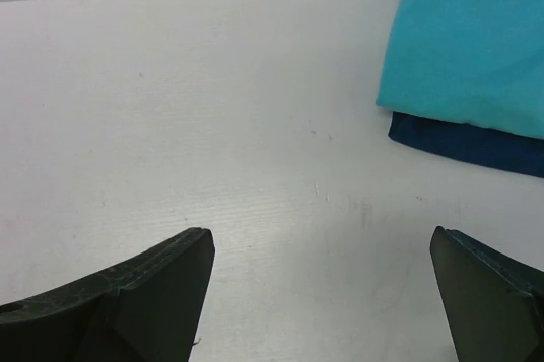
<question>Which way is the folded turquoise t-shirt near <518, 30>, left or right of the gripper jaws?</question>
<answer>From what I can see, right.</answer>
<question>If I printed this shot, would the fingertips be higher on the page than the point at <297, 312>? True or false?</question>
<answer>True.</answer>
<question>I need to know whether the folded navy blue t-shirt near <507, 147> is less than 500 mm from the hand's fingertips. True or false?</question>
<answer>True.</answer>
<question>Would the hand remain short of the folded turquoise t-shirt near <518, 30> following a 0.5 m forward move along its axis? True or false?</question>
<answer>False.</answer>
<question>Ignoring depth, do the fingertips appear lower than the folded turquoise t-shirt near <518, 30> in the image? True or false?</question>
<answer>True.</answer>
